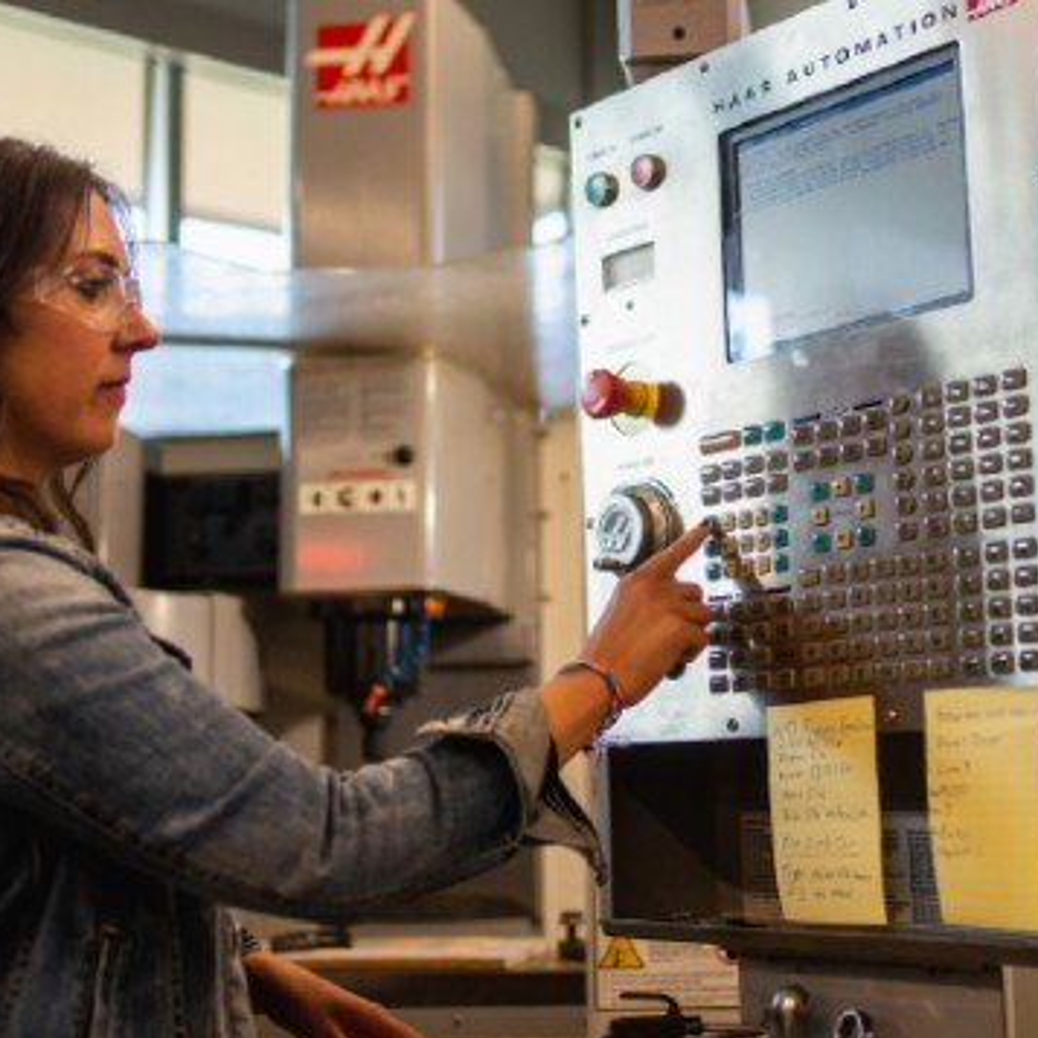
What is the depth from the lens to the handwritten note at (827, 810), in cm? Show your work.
Edge pixels: (819, 700), (831, 924)
Real span across the line of sight ~ 14.7 cm
Apparent span = sqrt((831 - 819)**2 + (924 - 700)**2) = 224 px
Focal length ~ 1640 px
Distance = focal length * real span / apparent span = 1640 * 14.7 / 224 = 107.6 cm
